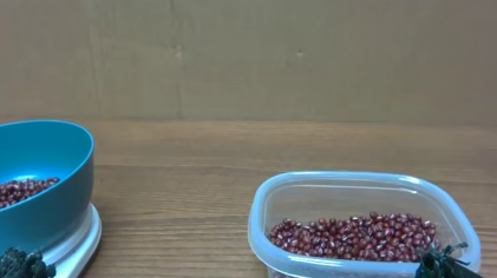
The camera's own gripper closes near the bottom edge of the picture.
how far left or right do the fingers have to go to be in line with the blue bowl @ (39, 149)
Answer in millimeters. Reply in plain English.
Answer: Close to 207 millimeters left.
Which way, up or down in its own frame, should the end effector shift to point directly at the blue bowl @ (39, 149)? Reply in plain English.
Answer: Move the gripper down.
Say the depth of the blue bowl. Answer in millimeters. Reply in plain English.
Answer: 407 millimeters from the camera.
